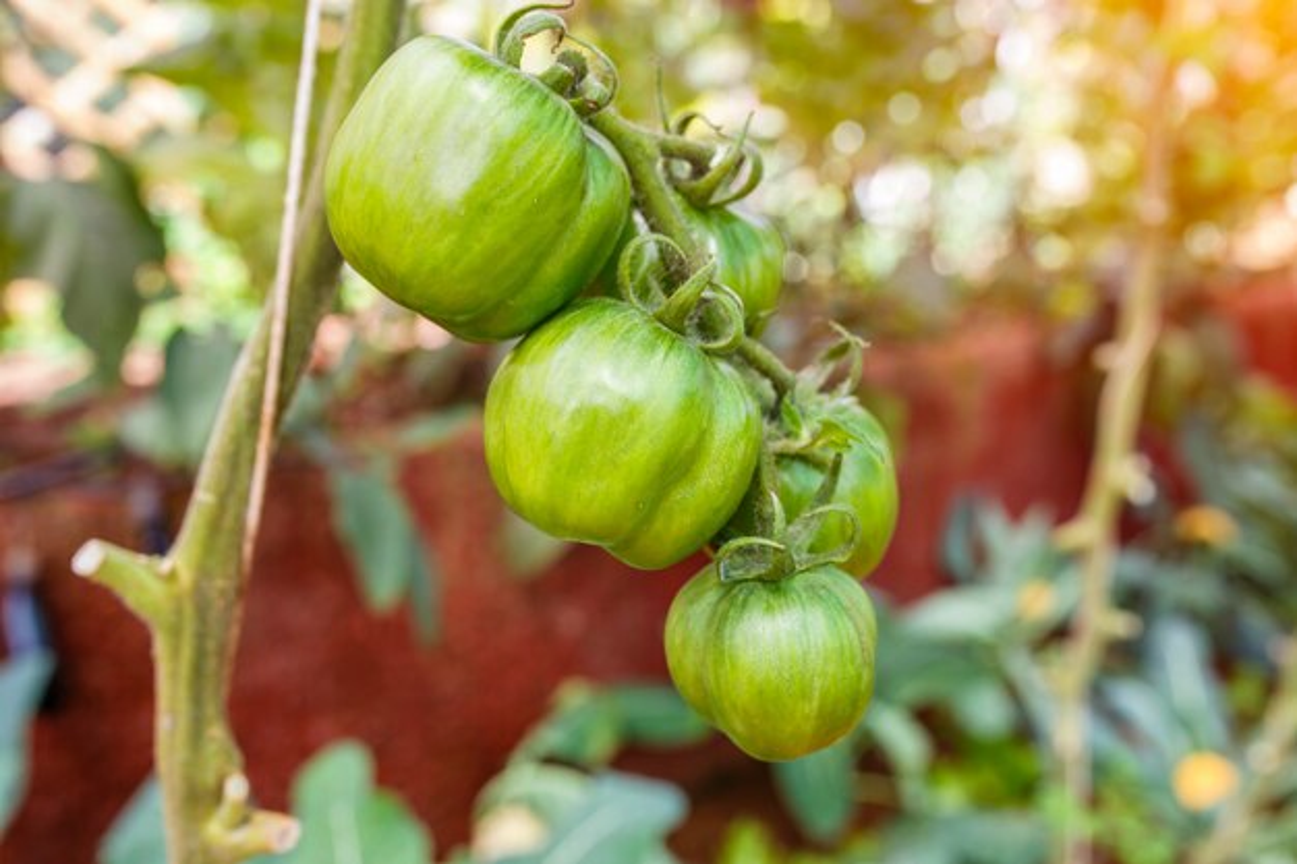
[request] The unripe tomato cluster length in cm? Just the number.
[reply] 17.2
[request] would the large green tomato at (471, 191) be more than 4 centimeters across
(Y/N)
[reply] Y
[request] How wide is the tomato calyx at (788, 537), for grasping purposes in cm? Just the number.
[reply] 3.1
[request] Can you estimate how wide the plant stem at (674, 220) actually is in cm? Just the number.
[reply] 0.8
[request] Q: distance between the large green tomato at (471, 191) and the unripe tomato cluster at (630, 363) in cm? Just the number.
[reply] 4.8
